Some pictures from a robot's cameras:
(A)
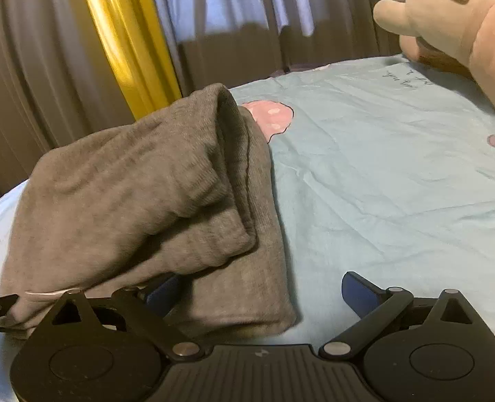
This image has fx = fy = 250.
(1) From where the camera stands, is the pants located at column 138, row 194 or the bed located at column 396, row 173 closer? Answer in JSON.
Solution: {"result": "pants"}
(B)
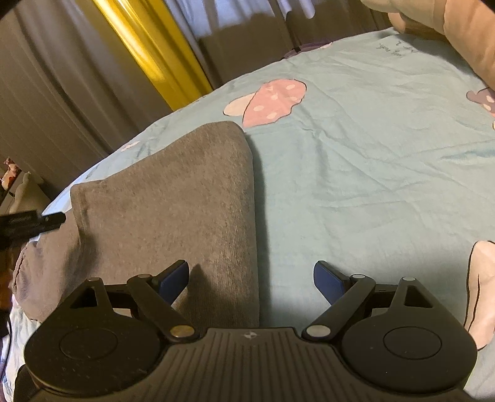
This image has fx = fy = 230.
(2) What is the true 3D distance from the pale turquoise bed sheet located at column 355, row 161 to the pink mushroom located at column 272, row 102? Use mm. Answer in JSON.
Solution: {"result_mm": 182}
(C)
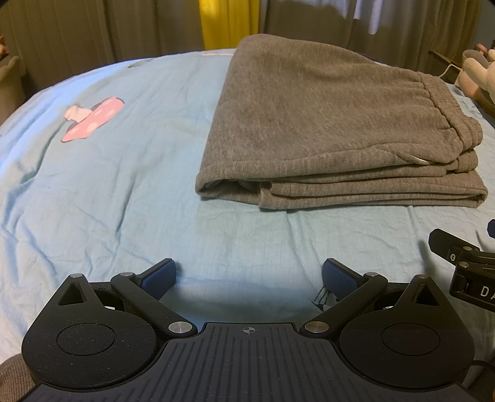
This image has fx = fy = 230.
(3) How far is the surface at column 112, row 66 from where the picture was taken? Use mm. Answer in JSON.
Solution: {"result_mm": 427}
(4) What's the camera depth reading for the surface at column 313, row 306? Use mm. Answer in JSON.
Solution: {"result_mm": 137}
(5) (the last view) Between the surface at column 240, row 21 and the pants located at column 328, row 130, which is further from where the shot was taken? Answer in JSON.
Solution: {"result": "surface at column 240, row 21"}
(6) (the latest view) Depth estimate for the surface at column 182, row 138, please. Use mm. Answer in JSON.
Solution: {"result_mm": 225}
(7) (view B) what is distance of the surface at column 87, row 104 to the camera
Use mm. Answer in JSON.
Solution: {"result_mm": 979}
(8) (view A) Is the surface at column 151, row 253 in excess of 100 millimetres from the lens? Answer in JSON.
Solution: {"result": true}
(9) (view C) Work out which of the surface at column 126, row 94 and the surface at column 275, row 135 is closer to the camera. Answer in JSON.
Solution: {"result": "surface at column 275, row 135"}
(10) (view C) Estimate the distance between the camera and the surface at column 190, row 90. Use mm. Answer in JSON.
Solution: {"result_mm": 287}
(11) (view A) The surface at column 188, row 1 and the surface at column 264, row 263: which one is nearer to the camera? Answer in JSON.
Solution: {"result": "surface at column 264, row 263"}
